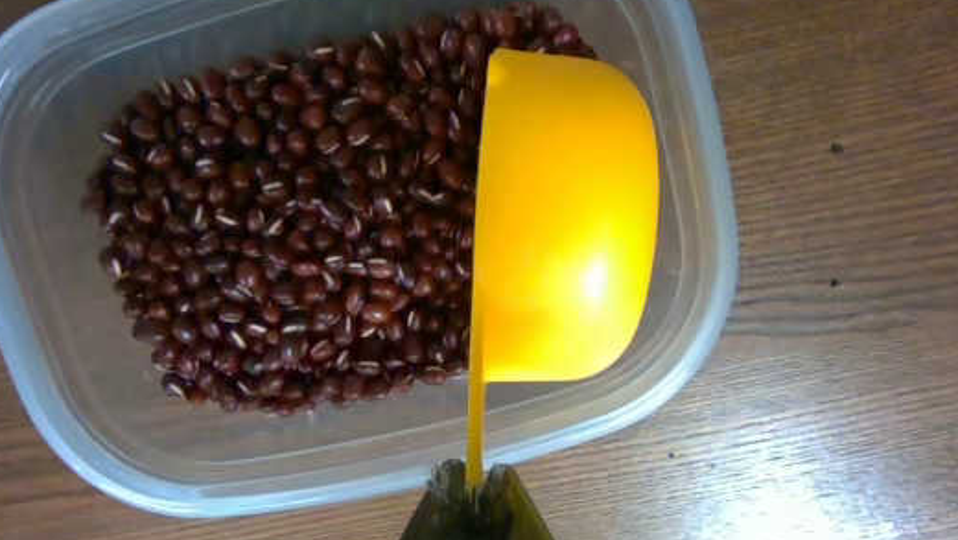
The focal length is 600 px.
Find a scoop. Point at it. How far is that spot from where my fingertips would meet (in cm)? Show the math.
Where the fingertips would meet: at (483, 493), depth ~ 9.5 cm
Scoop: at (566, 216), depth ~ 10.3 cm
Ahead = object depth - fingertip depth = 10.3 - 9.5 = 0.8 cm
Right of the fingertips ~ 1.4 cm
Down from the fingertips ~ -4.5 cm
Distance = sqrt(ahead**2 + right**2 + down**2) = sqrt(0.8**2 + 1.4**2 + (-4.5)**2) = 4.8 cm
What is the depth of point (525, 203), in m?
0.10
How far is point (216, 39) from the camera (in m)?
0.14
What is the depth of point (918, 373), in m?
0.20
